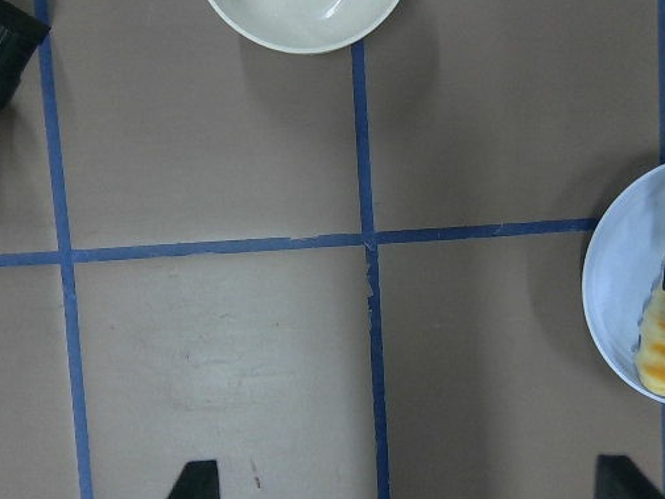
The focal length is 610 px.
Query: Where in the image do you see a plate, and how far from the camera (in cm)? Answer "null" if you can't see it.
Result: (x=615, y=268), 48.4 centimeters
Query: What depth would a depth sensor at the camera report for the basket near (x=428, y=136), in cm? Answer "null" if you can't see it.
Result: null
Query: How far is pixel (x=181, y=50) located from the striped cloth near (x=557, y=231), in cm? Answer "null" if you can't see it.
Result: null
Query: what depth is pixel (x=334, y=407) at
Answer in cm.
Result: 49.7 centimeters
